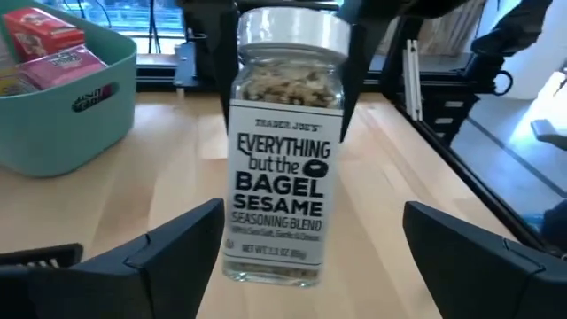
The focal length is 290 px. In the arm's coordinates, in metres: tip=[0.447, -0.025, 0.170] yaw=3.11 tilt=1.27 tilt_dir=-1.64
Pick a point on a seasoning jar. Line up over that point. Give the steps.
Seasoning jar: at (286, 103)
Spot straight below the gripper: (306, 236)
Offset right in the image ≈ -0.013 m
Offset up in the image ≈ 0.025 m
Image right, in the arm's axes = (cos(yaw), sin(yaw)) = (cos(3.11), sin(3.11)) = (-1.000, 0.032)
Image up, in the arm's axes = (-sin(yaw), cos(yaw)) = (-0.032, -1.000)
Move = offset right × image right + offset up × image up = -0.013 × (-1.000, 0.032) + 0.025 × (-0.032, -1.000) = (0.012, -0.025) m
Target = tip + move = (0.447, -0.025) + (0.012, -0.025) = (0.459, -0.050) m
Distance to move = √(0.012² + (-0.025)²) = 0.028 m
Lined up already (within 0.02 m)? 0.028 ≥ 0.02, so no
